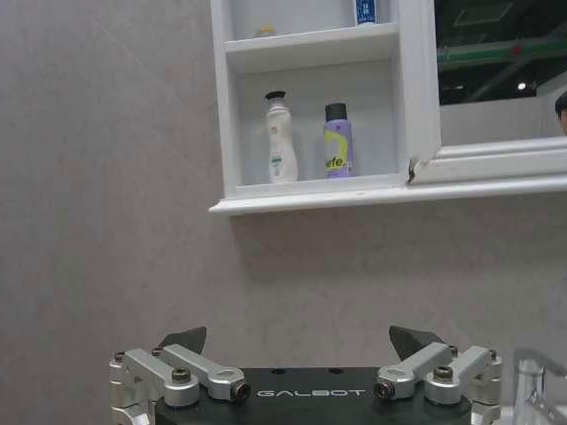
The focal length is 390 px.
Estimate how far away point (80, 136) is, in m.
0.73
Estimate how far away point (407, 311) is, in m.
0.68
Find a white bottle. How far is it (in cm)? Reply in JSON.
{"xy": [283, 168], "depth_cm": 61.5}
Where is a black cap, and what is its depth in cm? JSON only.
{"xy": [337, 109], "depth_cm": 60.6}
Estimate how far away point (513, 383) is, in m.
0.60
